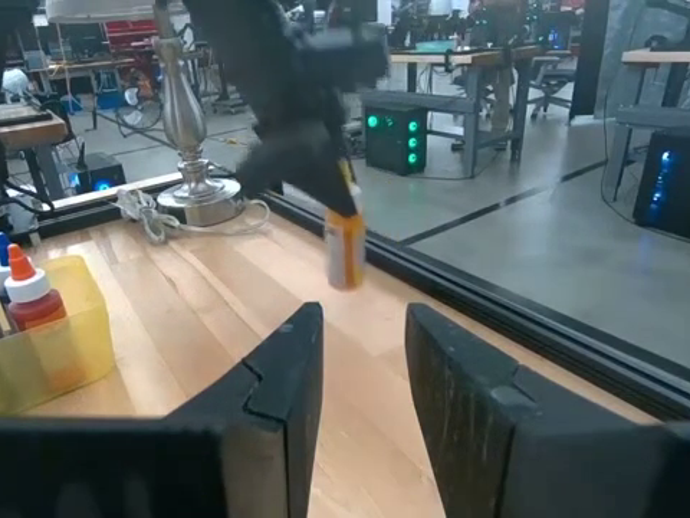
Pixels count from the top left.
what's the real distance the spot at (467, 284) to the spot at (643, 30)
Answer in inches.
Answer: The distance is about 161.5 inches.
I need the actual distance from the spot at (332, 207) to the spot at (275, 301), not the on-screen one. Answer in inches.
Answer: Best guess: 5.3 inches.
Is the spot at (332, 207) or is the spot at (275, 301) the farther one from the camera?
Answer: That's the spot at (275, 301).
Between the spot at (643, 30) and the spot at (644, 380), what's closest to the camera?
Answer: The spot at (644, 380), it seems.
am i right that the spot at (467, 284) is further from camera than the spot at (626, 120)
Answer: no
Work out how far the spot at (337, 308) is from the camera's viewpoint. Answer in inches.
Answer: I'd say 17.7 inches.
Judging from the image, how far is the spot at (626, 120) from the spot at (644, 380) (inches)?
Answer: I get 133.0 inches.
